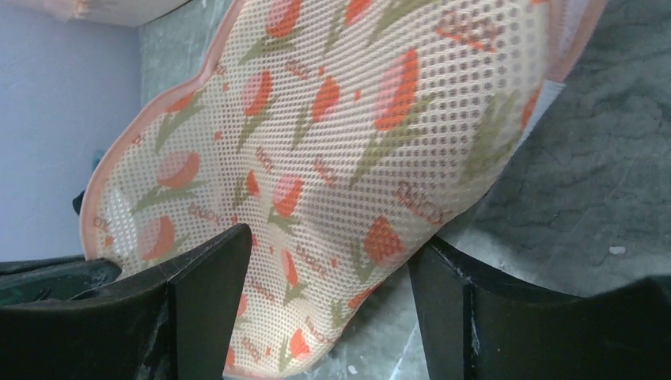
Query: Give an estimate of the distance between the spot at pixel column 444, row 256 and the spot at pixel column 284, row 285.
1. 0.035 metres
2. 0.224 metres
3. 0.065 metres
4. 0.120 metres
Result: 4. 0.120 metres
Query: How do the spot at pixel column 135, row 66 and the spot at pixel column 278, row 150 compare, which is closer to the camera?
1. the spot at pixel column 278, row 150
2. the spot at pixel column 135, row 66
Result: 1. the spot at pixel column 278, row 150
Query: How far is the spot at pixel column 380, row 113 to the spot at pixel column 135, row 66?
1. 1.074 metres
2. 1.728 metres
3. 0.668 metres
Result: 3. 0.668 metres
